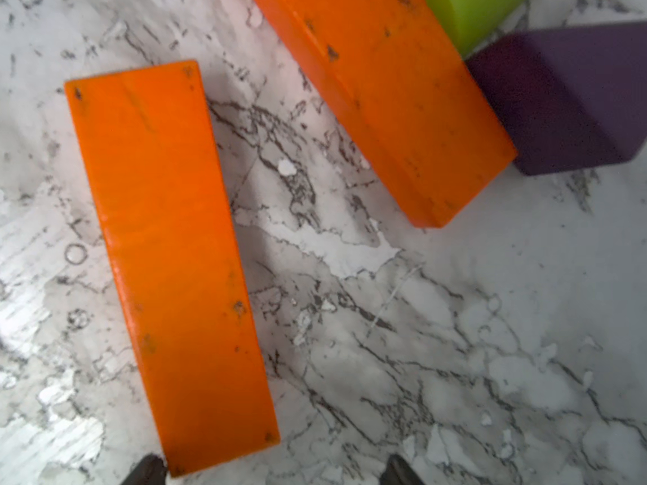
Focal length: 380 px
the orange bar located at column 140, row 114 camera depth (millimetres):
82
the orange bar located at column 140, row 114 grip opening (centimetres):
2.8
